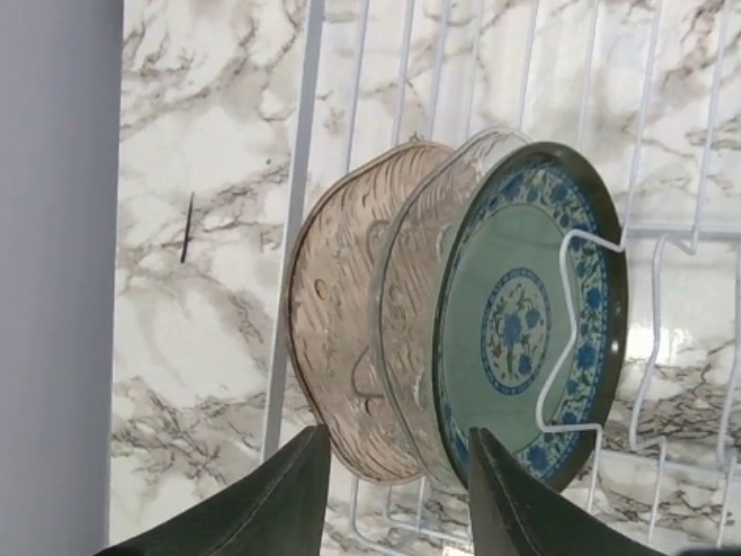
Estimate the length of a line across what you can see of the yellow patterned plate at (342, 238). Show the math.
Actual span ≈ 12.3 cm
Opposite edges: (344, 466), (371, 161)
Apparent span = √((371 - 344)² + (466 - 161)²) = 306 px
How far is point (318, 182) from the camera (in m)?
0.388
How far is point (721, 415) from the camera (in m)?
0.297
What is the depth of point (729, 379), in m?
0.294
